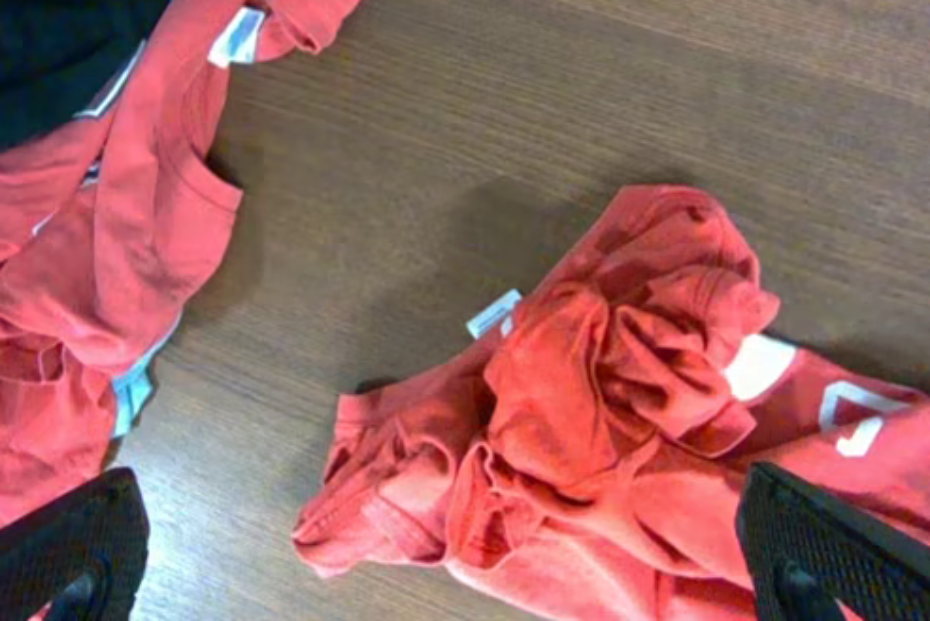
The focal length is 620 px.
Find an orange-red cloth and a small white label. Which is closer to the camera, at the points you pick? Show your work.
Orange-red cloth: at (534, 470), depth ≈ 25.1 cm
Small white label: at (232, 48), depth ≈ 35.5 cm
Compare the depths: 25.1 < 35.5
Closer to the camera: orange-red cloth
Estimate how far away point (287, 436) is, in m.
0.347
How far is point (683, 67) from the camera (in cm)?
32.8
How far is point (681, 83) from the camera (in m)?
0.328
